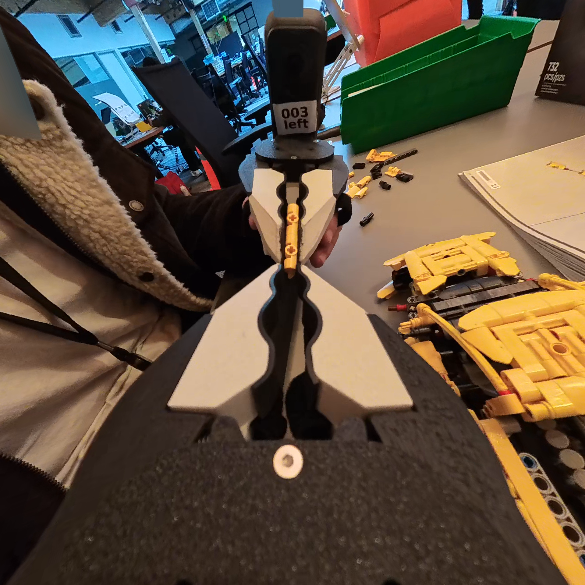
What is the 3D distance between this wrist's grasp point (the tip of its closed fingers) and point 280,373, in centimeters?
12.0

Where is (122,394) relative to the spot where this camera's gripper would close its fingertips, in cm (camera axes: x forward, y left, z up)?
(11.5, 18.4, -12.6)

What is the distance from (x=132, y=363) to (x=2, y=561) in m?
0.150

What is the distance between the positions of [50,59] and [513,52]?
60.0cm

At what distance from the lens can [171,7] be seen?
16.149 ft

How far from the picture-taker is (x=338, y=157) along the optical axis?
0.222 metres

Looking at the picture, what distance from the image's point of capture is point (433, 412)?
62 mm

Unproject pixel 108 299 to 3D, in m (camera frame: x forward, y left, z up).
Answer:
(0.273, 0.204, -0.007)

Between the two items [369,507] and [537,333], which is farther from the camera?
[537,333]

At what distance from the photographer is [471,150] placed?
0.376 metres

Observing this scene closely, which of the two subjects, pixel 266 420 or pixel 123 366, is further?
pixel 123 366

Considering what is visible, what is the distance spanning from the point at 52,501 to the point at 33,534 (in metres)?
0.018

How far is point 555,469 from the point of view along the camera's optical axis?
0.124 m

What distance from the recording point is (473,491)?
49 millimetres

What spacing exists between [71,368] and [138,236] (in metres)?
0.141

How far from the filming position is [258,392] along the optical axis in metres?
0.069

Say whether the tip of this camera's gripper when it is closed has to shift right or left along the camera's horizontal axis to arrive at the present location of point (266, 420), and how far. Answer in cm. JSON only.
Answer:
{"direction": "left", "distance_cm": 2.0}

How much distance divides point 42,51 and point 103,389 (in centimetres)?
33.8

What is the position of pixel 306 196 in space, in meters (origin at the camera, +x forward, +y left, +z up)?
(0.179, -0.010, 0.070)

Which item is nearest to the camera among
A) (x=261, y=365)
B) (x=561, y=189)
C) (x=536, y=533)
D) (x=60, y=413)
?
(x=261, y=365)

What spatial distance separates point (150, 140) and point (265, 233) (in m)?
3.509

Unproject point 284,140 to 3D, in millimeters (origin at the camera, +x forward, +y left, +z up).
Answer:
(236, 8, 146)

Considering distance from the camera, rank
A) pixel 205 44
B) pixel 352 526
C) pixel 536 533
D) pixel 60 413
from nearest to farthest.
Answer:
pixel 352 526
pixel 536 533
pixel 60 413
pixel 205 44

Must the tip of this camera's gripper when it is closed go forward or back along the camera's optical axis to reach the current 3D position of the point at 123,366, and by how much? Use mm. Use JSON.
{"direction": "forward", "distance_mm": 133}

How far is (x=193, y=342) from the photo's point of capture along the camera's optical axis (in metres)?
0.082

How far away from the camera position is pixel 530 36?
1.166 feet
